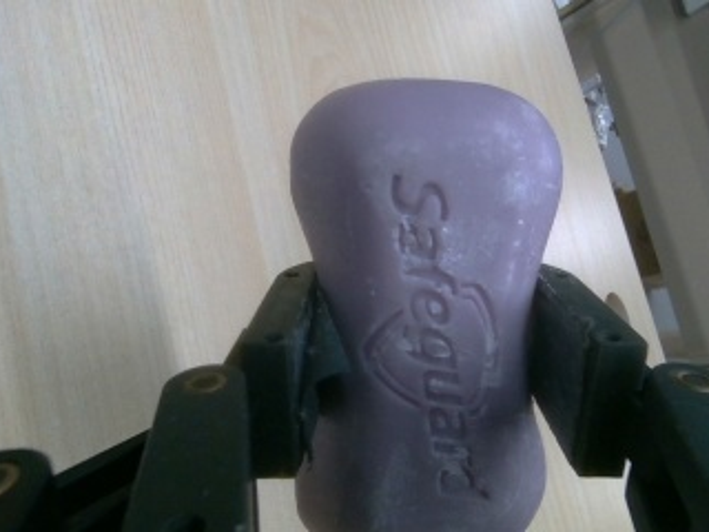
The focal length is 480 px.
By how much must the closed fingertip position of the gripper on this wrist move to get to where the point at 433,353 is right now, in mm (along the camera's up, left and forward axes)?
(-6, 3, -41)

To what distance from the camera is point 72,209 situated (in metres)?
0.16

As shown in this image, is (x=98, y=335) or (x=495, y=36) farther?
(x=495, y=36)

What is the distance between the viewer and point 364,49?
26.8 centimetres

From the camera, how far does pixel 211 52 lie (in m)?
0.20

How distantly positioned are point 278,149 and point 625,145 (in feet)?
2.48

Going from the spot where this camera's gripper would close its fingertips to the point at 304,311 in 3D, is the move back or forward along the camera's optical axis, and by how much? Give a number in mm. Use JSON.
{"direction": "back", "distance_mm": 36}

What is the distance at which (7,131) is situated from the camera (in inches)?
5.91

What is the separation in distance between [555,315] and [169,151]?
6.06 inches

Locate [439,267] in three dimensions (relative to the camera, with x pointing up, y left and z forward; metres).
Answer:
(0.000, -0.012, 0.068)

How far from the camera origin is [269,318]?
0.07 meters

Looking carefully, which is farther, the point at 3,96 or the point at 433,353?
the point at 3,96

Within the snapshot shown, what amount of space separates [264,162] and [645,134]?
76.0cm

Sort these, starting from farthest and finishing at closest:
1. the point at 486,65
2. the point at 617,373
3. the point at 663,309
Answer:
the point at 663,309 → the point at 486,65 → the point at 617,373

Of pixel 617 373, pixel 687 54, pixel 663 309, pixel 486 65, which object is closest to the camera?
pixel 617 373

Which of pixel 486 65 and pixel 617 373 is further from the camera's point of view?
pixel 486 65

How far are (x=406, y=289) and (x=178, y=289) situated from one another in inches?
4.85

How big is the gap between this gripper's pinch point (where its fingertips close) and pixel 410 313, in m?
0.04

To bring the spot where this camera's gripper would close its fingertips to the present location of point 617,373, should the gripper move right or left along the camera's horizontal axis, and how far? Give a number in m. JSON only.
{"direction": "right", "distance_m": 0.022}

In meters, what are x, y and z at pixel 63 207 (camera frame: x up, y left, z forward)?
(0.018, 0.091, 0.154)

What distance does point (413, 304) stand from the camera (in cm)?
6.9

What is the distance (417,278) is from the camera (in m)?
0.07

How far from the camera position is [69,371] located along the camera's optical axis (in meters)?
0.14

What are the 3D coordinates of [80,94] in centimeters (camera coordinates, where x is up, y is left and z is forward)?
(5.8, 9.2, 16.6)

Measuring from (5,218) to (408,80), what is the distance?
0.433ft

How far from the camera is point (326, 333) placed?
77mm

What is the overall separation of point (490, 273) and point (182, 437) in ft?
0.15
